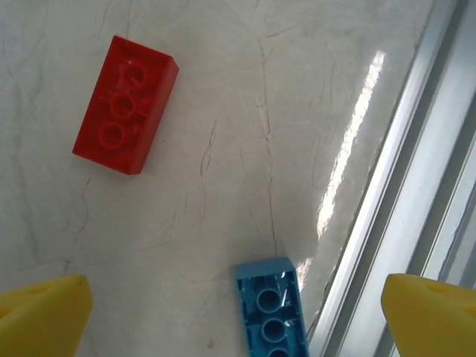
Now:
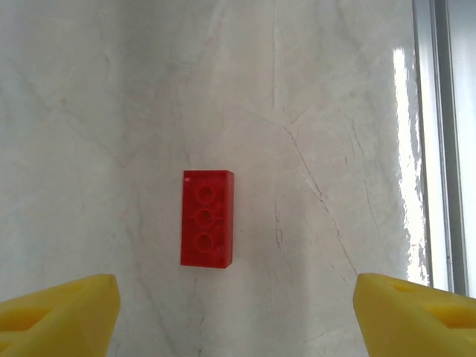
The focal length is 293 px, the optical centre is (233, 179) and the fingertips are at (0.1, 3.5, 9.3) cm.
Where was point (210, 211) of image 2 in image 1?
[132, 100]
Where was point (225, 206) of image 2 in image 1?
[154, 101]
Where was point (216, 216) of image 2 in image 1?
[138, 109]
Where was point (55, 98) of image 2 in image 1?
out of view
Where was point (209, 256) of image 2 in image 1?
[112, 155]
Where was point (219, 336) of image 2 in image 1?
[98, 252]
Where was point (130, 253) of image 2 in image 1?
[10, 121]
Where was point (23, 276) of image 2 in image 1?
out of view
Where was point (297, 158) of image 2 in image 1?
[258, 81]
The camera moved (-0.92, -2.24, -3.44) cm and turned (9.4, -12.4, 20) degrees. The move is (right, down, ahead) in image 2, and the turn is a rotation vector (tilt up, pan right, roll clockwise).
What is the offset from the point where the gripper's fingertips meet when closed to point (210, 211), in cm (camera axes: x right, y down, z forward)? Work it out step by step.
Match in image 1: (132, 100)
Lens distortion: small
Corrected for the turn = (132, 100) rotated by (-9.4, 12.4, -20) degrees = (188, 177)
Disparity in y = 177 - 211 = -34 px
Pixels from centre = 177 - 179 = -2 px
Depth = (focal length × move down - pixels from centre × move ahead) / disparity = (293 × (-2.24) - (-2) × (-3.44)) / (-34) = (-656.32 - 6.88) / (-34) = -663.2 / (-34) = 19.5 cm
Right of the camera = (x - centre x) × depth / focal length = (210 - 233) × 19.5 / 293 = -1.5 cm
Down from the camera = (y - centre y) × depth / focal length = (211 - 179) × 19.5 / 293 = 2.1 cm
Offset = (right, down, depth) - fingertips = (-1.5, 2.1, 19.5) - (0.1, 3.5, 9.3) = (-1.6, -1.4, 10.2) cm
Between the fingers? no
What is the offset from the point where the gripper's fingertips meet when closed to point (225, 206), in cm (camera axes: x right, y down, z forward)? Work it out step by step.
Match in image 1: (154, 101)
Lens distortion: small
Corrected for the turn = (154, 101) rotated by (-9.4, 12.4, -20) degrees = (207, 171)
Disparity in y = 171 - 206 = -35 px
Pixels from centre = 171 - 179 = -8 px
Depth = (focal length × move down - pixels from centre × move ahead) / disparity = (293 × (-2.24) - (-8) × (-3.44)) / (-35) = (-656.32 - 27.52) / (-35) = -683.84 / (-35) = 19.5 cm
Right of the camera = (x - centre x) × depth / focal length = (225 - 233) × 19.5 / 293 = -0.5 cm
Down from the camera = (y - centre y) × depth / focal length = (206 - 179) × 19.5 / 293 = 1.8 cm
Offset = (right, down, depth) - fingertips = (-0.5, 1.8, 19.5) - (0.1, 3.5, 9.3) = (-0.6, -1.7, 10.2) cm
Between the fingers? no
